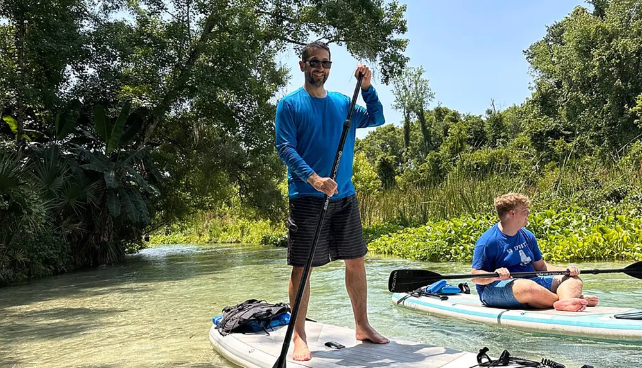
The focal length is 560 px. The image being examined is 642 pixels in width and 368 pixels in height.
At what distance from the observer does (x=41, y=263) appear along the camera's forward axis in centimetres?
1170

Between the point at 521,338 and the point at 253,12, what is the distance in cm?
1311

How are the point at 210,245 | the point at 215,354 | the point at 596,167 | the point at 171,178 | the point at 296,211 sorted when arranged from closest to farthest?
1. the point at 296,211
2. the point at 215,354
3. the point at 596,167
4. the point at 171,178
5. the point at 210,245

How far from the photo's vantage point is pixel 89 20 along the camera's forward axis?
14.5 meters

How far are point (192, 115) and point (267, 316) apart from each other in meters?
12.7

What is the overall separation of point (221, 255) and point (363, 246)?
13.0 m

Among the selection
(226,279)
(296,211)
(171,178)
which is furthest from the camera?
(171,178)

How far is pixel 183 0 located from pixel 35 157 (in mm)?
5687

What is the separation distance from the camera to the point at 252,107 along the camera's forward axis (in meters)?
15.7

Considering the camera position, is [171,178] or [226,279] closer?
[226,279]

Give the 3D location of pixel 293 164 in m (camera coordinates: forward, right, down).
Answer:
(3.28, -0.16, -0.12)

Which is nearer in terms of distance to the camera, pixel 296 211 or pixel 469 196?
pixel 296 211

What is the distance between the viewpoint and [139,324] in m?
5.99

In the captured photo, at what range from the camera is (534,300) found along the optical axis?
15.5 ft

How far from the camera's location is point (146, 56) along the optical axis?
14.7 metres

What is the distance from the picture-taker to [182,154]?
17578mm

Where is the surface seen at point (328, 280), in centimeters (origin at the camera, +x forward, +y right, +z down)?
(877, 12, 152)

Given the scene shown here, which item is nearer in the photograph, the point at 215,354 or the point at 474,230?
the point at 215,354

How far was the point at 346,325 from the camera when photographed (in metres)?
5.35

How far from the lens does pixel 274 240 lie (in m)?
20.0

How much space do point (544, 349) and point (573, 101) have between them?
82.1 feet

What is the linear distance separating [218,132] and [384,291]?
11.0 meters

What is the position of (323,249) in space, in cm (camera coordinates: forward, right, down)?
(350, 2, 41)
